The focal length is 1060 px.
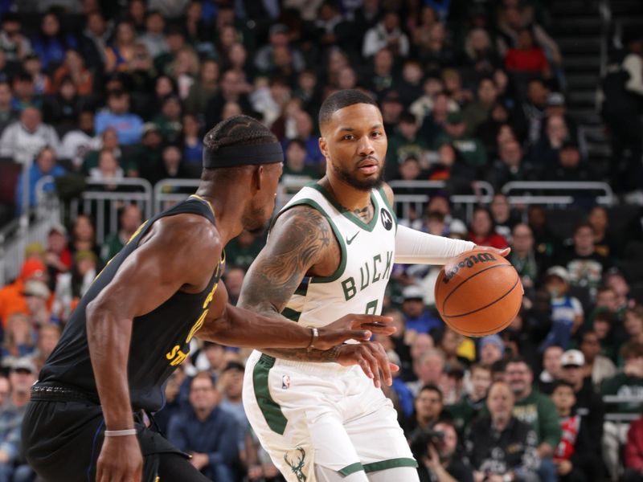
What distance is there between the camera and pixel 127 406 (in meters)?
3.69

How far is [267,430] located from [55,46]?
12.0 metres

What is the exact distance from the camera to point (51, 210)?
41.8ft

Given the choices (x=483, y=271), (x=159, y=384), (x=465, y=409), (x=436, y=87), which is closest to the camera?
(x=159, y=384)

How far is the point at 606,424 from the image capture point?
10266 millimetres

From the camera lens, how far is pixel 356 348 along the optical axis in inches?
185

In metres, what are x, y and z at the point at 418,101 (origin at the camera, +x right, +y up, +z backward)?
(1.35, 1.94, -14.73)

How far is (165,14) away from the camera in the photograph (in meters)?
16.6

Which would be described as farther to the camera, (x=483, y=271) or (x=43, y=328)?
(x=43, y=328)

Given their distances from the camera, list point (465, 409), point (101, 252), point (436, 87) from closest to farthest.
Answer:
1. point (465, 409)
2. point (101, 252)
3. point (436, 87)

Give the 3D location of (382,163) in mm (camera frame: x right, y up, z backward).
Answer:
(318, 401, -5473)

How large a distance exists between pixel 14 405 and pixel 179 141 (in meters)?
4.54

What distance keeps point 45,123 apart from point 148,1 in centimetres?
337

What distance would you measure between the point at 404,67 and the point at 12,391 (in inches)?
302

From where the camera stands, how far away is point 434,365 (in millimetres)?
10062

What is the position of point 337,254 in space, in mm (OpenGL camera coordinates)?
(82, -66, -5234)

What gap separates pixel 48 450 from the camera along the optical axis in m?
4.01

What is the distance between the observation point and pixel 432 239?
5867 millimetres

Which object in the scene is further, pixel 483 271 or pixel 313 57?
pixel 313 57

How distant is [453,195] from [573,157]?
6.41 ft

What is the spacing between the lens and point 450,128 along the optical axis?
1399 centimetres

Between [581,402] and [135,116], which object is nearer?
[581,402]

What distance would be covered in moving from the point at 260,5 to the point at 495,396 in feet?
30.9
